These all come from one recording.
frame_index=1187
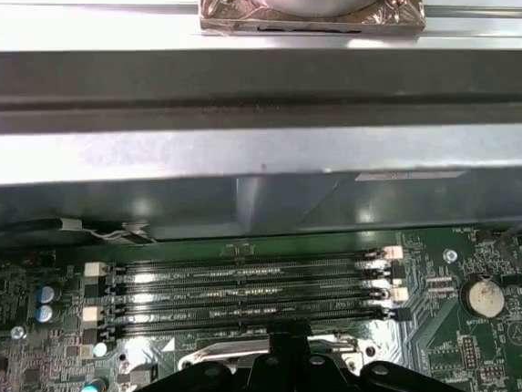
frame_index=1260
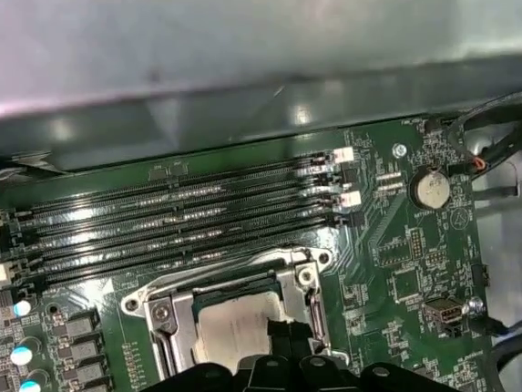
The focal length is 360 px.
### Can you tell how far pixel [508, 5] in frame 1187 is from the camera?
274 mm.

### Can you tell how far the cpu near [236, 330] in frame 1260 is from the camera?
169 mm.

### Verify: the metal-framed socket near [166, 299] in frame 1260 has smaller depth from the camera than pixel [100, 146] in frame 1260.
No.

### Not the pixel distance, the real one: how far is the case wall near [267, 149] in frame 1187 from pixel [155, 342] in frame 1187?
166 mm.

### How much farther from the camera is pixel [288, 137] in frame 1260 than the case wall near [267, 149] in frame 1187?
128 mm.

